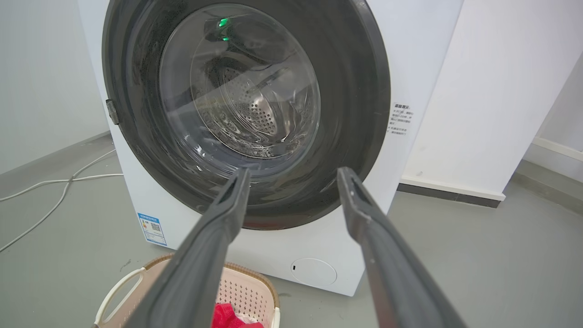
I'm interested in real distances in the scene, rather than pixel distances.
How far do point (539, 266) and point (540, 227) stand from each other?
0.28m

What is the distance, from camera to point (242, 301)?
536mm

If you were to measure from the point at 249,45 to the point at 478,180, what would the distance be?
1124 millimetres

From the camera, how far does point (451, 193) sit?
104.1 centimetres

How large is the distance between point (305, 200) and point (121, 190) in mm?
933

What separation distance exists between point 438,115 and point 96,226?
1.36 metres

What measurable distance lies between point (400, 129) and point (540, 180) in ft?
4.65

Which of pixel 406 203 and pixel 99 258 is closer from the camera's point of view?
pixel 99 258

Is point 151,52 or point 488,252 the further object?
point 488,252

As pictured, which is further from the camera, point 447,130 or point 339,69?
point 447,130

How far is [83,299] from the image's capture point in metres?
0.56

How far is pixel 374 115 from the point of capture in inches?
12.65

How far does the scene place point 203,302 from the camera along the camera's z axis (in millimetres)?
71

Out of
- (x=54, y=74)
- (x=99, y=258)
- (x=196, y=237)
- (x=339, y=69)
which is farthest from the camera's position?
(x=54, y=74)

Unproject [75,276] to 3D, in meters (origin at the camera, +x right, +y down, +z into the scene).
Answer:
(-0.608, 0.325, 0.611)

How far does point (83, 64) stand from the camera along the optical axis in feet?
3.51

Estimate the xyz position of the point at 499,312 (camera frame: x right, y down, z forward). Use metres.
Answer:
(0.585, 0.421, 0.594)

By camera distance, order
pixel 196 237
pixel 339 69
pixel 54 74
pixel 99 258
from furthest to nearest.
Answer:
pixel 54 74 > pixel 99 258 > pixel 339 69 > pixel 196 237

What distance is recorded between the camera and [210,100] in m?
0.47

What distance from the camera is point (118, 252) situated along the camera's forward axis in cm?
69.5

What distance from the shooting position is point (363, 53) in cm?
29.0

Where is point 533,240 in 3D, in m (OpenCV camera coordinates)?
(0.967, 0.313, 0.846)

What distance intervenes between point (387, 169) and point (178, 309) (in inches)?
15.48
